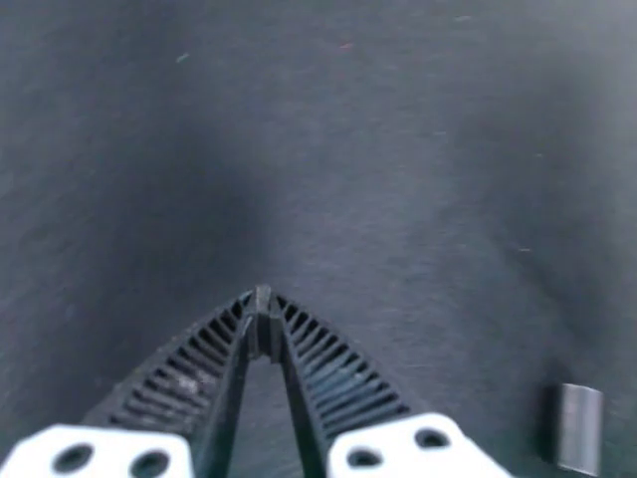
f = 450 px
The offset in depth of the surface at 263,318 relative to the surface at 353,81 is -12.0 cm.
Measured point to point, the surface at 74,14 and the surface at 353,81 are 14.3 cm apart.
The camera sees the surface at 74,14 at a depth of 22.3 cm.
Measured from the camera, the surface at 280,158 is 21.4 cm away.
